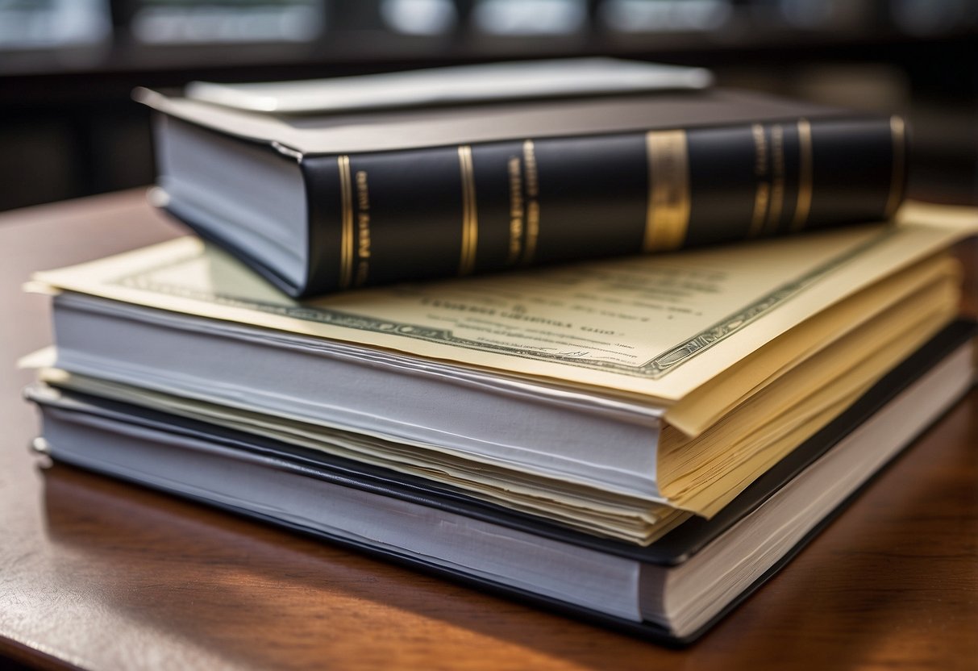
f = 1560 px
- the black hardcover book at column 508, row 173 length: 10.7 inches
- the book spine grasp width: 1.6 inches
- the book spine depth (from camera): 22.0 inches
